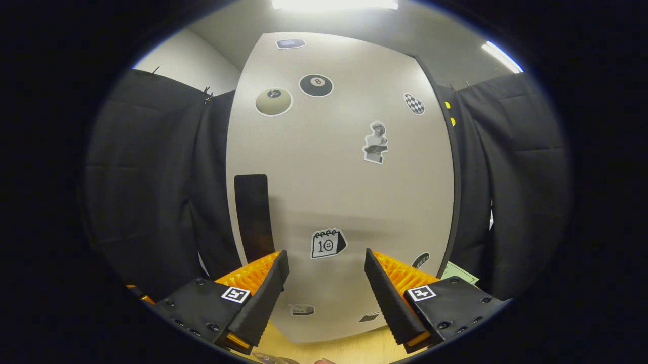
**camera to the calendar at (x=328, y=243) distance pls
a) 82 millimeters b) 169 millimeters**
b

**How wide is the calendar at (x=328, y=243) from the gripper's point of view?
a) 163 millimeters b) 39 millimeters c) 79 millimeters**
b

